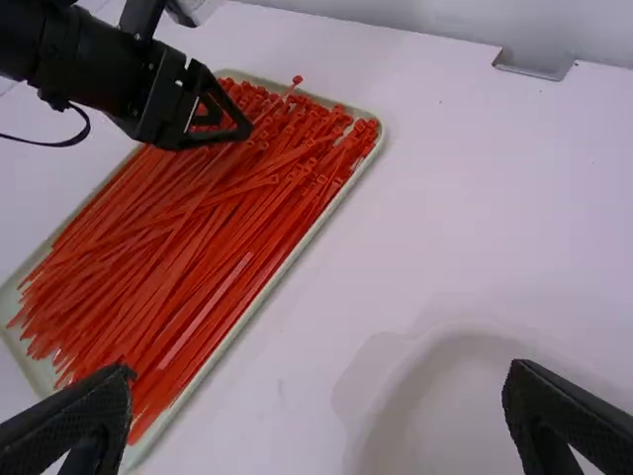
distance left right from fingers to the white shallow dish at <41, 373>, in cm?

I'd say 24.9 cm to the left.

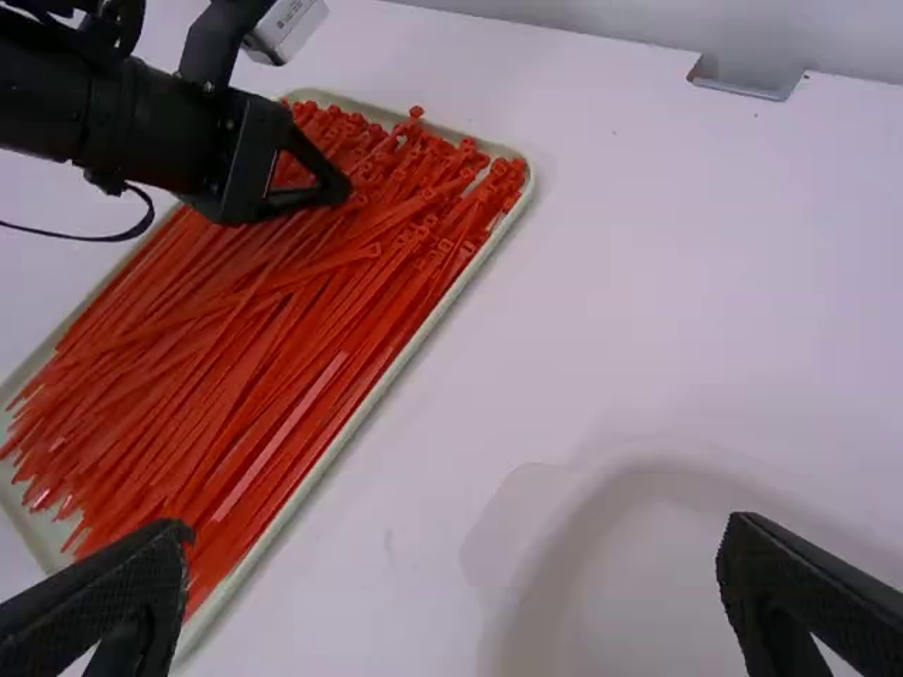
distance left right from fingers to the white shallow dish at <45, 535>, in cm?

I'd say 25.2 cm to the left.

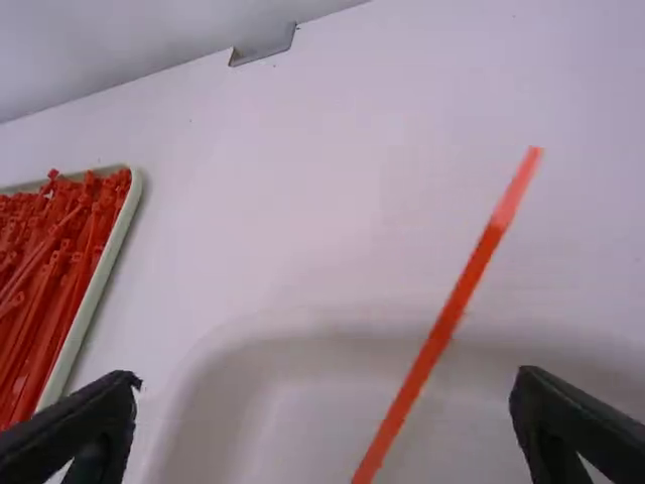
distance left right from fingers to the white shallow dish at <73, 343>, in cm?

I'd say 16.4 cm to the left.

